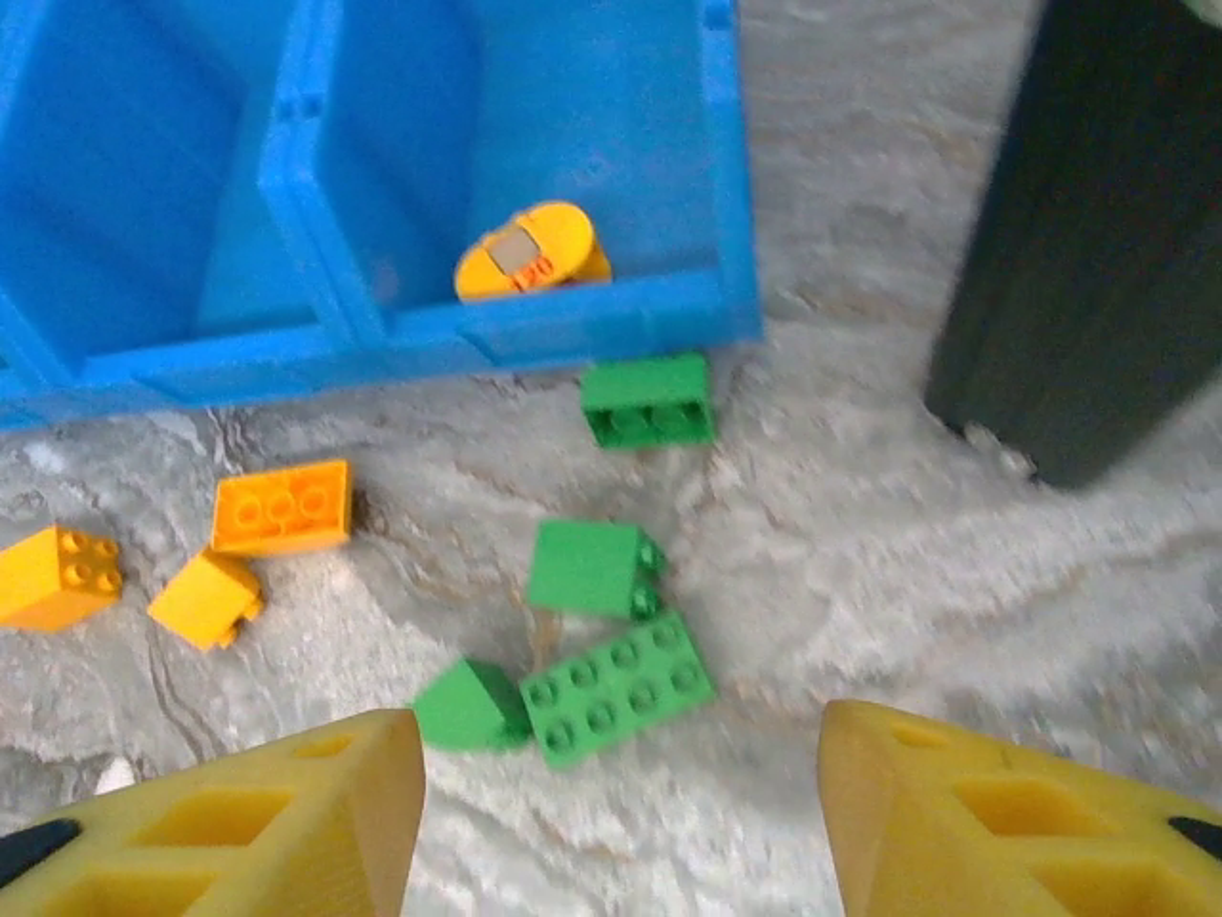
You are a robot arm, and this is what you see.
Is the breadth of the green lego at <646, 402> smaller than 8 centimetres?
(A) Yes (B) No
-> A
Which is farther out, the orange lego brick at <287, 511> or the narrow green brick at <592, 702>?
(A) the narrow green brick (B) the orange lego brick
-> B
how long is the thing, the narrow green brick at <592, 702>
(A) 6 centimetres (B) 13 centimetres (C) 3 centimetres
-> A
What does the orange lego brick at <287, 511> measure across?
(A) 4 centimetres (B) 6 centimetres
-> A
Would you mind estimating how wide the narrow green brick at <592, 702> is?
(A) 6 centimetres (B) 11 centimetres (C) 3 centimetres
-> C
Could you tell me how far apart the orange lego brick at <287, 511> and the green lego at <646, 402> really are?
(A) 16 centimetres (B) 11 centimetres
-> A
